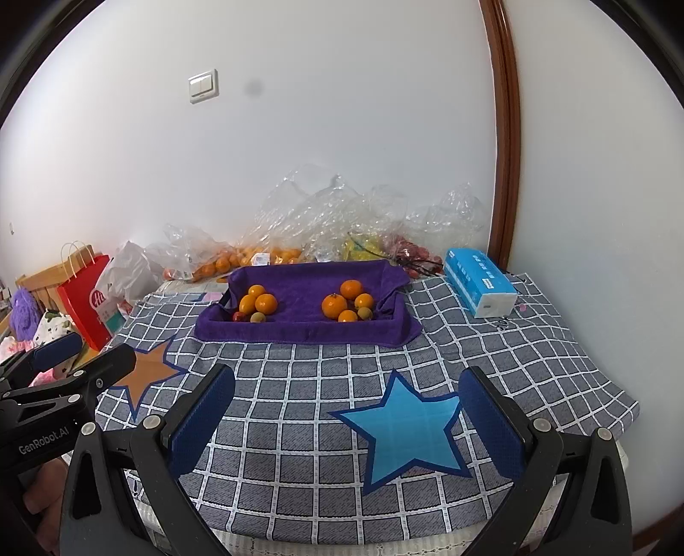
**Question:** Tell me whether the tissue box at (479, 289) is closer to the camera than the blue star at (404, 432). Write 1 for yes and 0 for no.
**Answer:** 0

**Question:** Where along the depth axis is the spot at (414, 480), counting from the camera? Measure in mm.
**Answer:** About 214 mm

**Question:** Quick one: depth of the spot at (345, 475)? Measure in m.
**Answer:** About 0.227 m

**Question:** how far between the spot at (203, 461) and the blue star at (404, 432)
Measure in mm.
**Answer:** About 239 mm

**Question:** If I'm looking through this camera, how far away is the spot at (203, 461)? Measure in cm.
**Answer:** About 22.9 cm

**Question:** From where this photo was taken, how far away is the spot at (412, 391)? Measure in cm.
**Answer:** About 31.6 cm

